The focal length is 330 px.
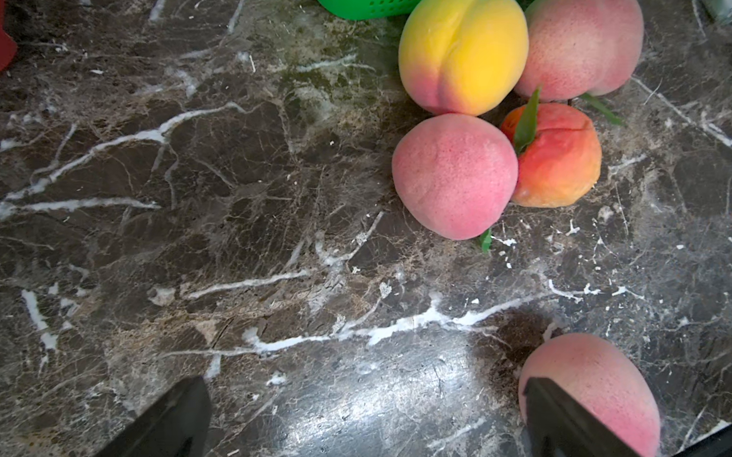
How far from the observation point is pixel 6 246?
0.680 feet

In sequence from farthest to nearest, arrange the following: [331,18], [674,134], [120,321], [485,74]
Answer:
[674,134] > [331,18] > [120,321] > [485,74]

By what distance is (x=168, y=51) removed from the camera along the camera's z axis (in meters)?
0.229

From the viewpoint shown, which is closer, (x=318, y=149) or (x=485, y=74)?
(x=485, y=74)

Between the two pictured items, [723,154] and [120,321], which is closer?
[120,321]

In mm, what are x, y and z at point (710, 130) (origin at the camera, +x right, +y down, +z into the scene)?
(324, -87, 305)

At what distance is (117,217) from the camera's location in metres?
0.219

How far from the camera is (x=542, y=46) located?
0.703 ft

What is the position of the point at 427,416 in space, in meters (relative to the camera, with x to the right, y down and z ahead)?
(0.044, 0.126, 0.247)

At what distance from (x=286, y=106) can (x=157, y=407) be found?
0.202 meters

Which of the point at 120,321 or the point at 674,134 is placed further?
the point at 674,134

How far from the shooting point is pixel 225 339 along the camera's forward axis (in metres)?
0.226

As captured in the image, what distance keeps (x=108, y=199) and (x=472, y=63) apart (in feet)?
0.813

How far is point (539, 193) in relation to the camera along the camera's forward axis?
21.8cm

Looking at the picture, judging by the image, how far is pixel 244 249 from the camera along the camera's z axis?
0.231m

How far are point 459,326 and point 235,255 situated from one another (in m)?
0.170

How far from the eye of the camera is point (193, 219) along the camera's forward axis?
226mm

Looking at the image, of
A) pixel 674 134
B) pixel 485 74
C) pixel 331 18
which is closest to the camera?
pixel 485 74

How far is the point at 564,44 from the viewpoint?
0.207 m

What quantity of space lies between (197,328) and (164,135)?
0.126 m

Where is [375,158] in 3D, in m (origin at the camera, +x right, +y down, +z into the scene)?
(0.007, -0.051, 0.250)

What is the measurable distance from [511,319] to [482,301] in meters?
0.028

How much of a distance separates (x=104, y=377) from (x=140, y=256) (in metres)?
0.073
